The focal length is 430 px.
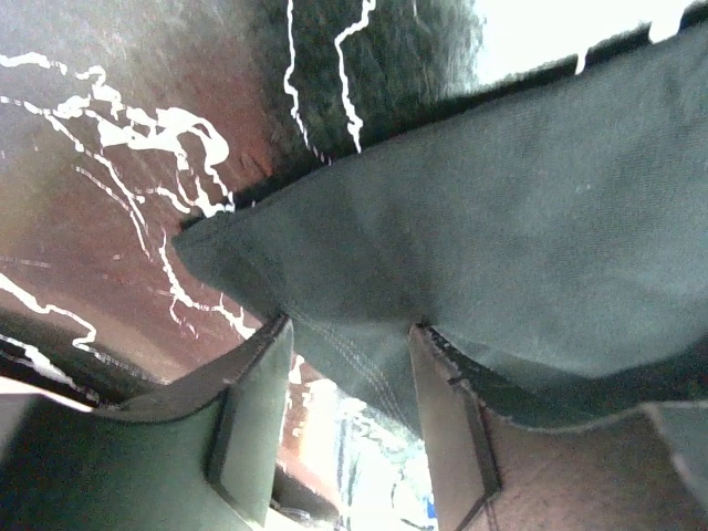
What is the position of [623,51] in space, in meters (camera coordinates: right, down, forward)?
(0.053, -0.043, 0.085)

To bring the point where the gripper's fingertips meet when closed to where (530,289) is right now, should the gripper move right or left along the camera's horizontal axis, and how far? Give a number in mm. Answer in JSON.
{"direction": "right", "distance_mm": 56}

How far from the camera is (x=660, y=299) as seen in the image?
132mm

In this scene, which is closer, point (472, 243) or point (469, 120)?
point (469, 120)

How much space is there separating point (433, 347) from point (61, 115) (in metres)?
0.106

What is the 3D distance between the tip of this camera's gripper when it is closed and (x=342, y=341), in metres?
0.011

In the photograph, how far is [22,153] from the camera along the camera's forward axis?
10.9 centimetres

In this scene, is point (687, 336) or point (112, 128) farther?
point (687, 336)

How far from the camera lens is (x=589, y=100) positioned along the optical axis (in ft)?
0.295

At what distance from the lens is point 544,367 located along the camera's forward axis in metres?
0.161

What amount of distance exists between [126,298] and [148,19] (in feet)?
0.318

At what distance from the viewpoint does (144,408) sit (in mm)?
67

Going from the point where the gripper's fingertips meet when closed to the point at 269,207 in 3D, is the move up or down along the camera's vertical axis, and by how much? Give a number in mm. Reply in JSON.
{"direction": "up", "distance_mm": 36}

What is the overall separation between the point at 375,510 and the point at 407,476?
3.28 inches

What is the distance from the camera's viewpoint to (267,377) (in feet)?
0.336

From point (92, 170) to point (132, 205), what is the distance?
1.3 cm

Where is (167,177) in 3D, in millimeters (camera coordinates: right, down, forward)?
(-49, -24, 112)

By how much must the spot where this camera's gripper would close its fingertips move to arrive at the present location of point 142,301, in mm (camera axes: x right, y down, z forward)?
(-73, -8, 2)

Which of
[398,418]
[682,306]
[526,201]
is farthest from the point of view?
[398,418]

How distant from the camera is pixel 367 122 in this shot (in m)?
0.098

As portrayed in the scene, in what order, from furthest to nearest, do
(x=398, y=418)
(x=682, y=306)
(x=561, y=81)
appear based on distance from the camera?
(x=398, y=418)
(x=682, y=306)
(x=561, y=81)

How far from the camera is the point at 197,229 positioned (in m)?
0.123

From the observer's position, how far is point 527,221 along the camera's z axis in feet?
0.381

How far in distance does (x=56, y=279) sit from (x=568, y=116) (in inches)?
6.30

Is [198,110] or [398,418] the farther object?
[398,418]

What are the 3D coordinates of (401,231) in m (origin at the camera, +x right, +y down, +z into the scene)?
(0.013, -0.011, 0.122)

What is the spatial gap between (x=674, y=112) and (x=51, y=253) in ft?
0.568
